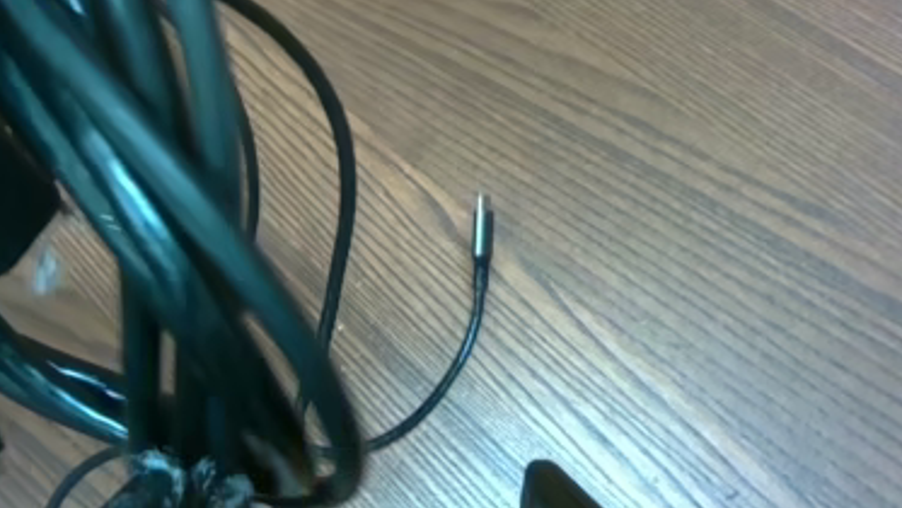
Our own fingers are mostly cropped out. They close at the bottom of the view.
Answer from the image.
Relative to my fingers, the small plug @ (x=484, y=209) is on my right.
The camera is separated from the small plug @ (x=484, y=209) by 38.8 centimeters.
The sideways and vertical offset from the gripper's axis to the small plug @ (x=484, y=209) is 5.3 centimeters to the right and 9.0 centimeters down.
